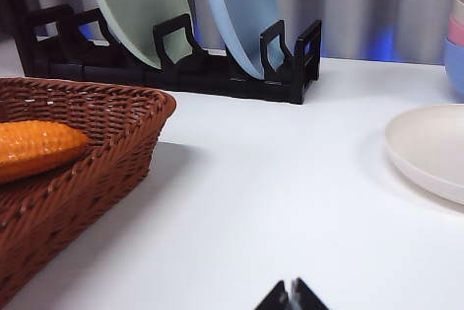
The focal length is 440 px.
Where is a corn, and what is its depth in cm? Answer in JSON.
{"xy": [22, 148], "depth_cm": 34.1}
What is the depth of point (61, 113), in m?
0.426
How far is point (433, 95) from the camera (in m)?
0.619
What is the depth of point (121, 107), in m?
0.409
